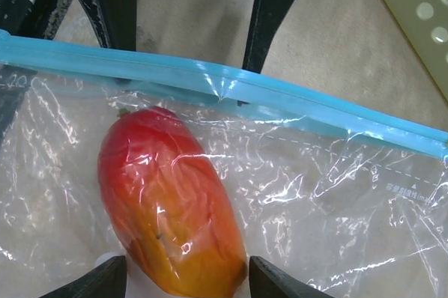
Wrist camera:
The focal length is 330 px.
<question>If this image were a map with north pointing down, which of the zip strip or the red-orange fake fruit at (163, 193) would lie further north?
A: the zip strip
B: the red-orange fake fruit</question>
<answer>B</answer>
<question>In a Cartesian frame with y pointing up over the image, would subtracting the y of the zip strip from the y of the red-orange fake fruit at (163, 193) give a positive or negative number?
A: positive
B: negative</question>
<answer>B</answer>
